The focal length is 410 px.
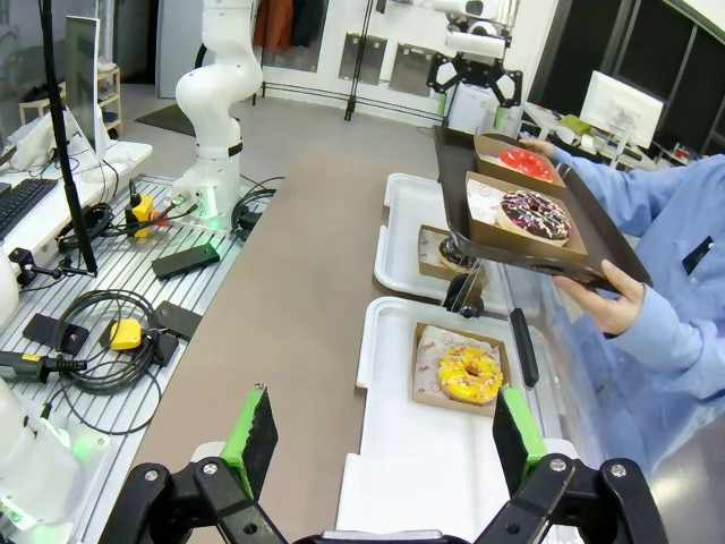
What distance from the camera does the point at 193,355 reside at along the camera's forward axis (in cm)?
52.8

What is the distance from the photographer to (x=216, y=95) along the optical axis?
79.2 centimetres

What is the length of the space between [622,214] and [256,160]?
268.5cm

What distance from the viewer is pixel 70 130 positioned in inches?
41.28

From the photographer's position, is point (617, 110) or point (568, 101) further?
point (568, 101)

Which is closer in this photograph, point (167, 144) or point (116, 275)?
point (116, 275)

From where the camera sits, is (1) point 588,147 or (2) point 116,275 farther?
(1) point 588,147

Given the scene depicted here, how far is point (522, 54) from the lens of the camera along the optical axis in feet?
11.513

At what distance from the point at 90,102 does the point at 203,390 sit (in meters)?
0.771

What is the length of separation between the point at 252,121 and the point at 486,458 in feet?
11.998

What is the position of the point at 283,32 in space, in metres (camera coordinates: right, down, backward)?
(-0.800, -2.489, -3.525)

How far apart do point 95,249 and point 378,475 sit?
838 millimetres

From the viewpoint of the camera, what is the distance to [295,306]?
63.6 centimetres

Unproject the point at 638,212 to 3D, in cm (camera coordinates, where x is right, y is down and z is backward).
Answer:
(51.1, -12.9, -63.8)

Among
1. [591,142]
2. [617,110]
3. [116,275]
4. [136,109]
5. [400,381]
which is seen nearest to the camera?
[400,381]

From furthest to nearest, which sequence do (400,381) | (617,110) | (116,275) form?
(617,110) > (116,275) > (400,381)

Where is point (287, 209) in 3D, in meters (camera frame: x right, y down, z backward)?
(-0.163, -0.154, -0.852)

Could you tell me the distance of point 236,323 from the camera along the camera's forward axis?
0.588 m

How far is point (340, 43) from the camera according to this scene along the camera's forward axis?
145.44 inches

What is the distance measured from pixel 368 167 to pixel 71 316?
0.817m

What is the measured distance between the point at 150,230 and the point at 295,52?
3661 mm

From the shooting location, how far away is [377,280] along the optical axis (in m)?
0.720

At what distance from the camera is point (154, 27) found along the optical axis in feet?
13.739
